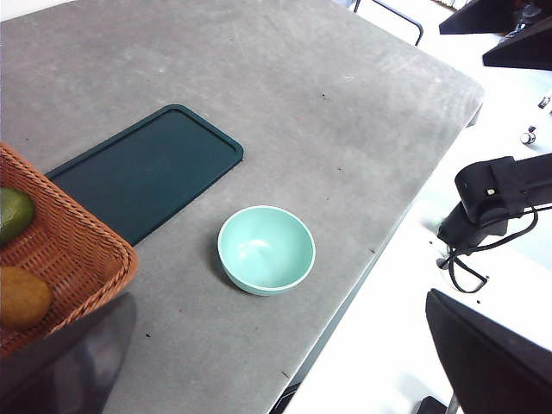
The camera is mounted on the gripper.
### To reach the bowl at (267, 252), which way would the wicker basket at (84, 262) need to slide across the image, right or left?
right

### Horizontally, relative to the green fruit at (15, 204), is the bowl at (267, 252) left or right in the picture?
right

